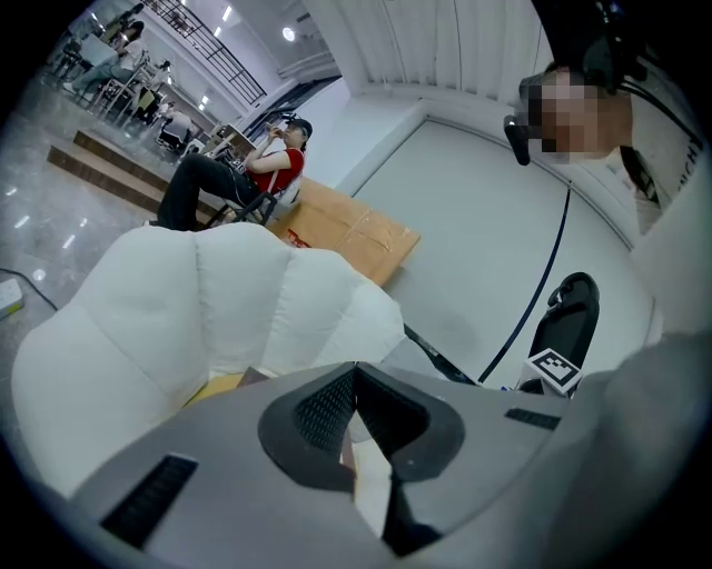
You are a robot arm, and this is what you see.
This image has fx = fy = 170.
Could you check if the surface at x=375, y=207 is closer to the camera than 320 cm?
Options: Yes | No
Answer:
Yes
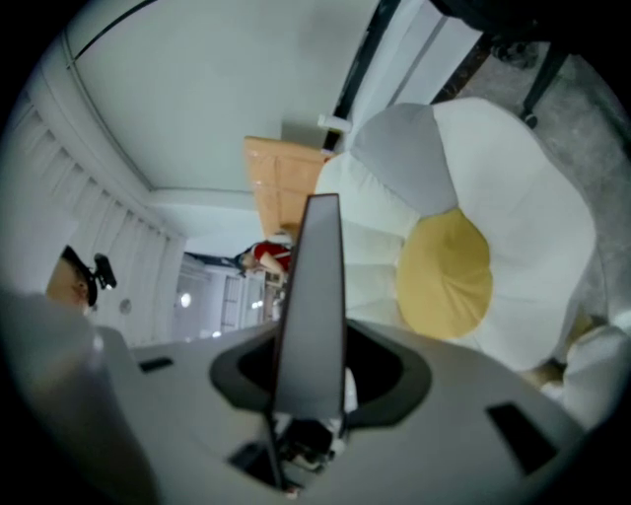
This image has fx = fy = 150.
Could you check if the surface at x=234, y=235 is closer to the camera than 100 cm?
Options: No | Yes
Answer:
No
